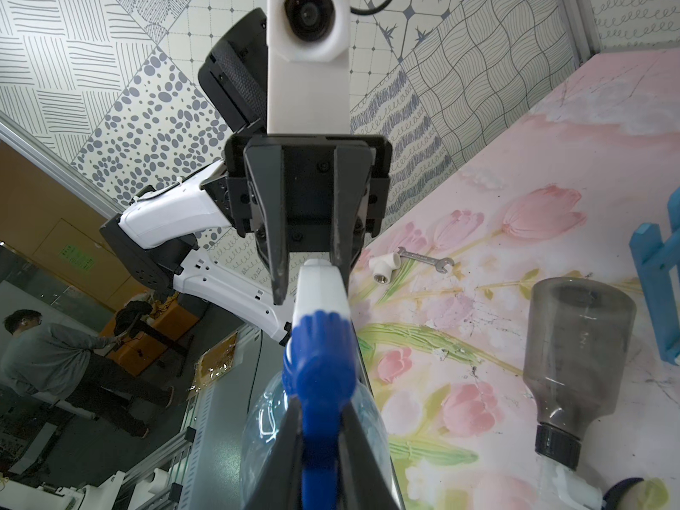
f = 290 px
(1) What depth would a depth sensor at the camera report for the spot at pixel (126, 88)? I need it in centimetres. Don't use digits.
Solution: Fifty-four centimetres.
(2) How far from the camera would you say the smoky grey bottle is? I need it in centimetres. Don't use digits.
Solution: Twenty-nine centimetres.
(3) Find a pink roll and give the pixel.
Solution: No pink roll in view.
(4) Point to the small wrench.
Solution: (424, 258)
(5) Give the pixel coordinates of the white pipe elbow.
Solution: (385, 267)
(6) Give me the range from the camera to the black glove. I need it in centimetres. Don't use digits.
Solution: Can't see any black glove.
